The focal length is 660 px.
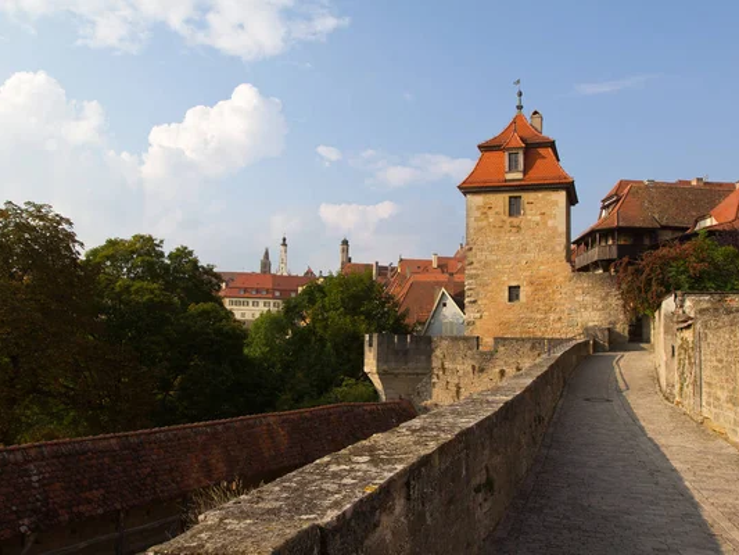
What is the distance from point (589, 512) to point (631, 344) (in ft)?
78.3

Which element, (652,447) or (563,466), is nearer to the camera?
(563,466)

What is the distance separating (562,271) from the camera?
28195mm

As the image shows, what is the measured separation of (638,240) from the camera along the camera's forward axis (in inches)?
1312

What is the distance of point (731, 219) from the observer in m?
31.9

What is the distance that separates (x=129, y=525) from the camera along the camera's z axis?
36.8ft

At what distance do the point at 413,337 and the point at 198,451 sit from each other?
1787 cm

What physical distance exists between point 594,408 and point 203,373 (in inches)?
729

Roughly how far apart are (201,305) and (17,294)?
11.3 meters

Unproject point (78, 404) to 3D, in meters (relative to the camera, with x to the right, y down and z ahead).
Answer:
(-9.34, 4.07, 21.32)

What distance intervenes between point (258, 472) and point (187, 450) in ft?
4.80

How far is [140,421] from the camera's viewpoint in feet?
73.8

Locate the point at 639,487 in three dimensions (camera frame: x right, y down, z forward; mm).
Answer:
(2889, 2245, 7099)

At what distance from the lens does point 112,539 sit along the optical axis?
10.9 m

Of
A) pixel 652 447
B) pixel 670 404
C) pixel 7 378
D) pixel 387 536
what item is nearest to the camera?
pixel 387 536

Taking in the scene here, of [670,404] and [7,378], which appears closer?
[670,404]

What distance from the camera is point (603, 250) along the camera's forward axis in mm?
32988

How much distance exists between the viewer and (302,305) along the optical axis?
46380mm

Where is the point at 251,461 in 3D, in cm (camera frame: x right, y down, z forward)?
(-236, 368, 1330)

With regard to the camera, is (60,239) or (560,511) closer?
(560,511)

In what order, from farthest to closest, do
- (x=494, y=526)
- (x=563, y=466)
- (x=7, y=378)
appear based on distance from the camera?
(x=7, y=378)
(x=563, y=466)
(x=494, y=526)

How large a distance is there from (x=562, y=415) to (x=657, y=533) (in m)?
6.59

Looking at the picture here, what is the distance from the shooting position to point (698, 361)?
459 inches
